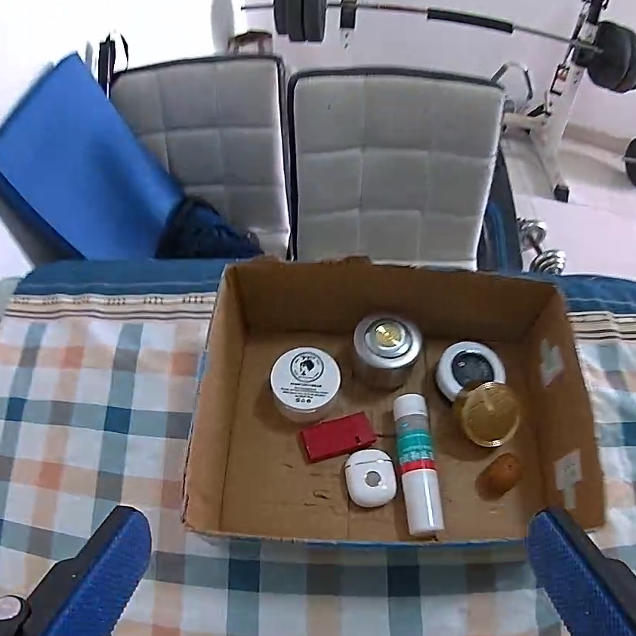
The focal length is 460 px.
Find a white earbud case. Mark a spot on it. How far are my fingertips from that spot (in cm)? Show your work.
Where the fingertips would meet: pixel (336, 493), depth ≈ 13.1 cm
White earbud case: pixel (368, 478), depth ≈ 42.6 cm
Ahead = object depth - fingertip depth = 42.6 - 13.1 = 29.5 cm
Right of the fingertips ≈ 3.0 cm
Down from the fingertips ≈ 6.5 cm
Total distance = √(ahead² + right² + down²) = √(29.5² + 3.0² + 6.5²) = 30.4 cm
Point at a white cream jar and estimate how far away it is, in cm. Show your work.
Pixel: (306, 376)
Edge pixels: (305, 347), (305, 422)
Apparent size = 422 - 347 = 75 px
Real size ≈ 7.6 cm
Depth = focal length × real size / apparent size = 460 × 7.6 / 75 = 46.6 cm
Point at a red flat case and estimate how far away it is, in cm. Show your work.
Pixel: (336, 436)
Edge pixels: (301, 446), (372, 427)
Apparent size = √((372 - 301)² + (446 - 427)²) = 73 px
Real size ≈ 7.3 cm
Depth = focal length × real size / apparent size = 460 × 7.3 / 73 = 46.0 cm
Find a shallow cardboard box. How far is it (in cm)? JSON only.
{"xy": [574, 390], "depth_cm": 39.7}
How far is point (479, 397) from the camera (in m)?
0.43
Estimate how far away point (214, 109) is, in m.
0.81
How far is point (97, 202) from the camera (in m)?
0.73
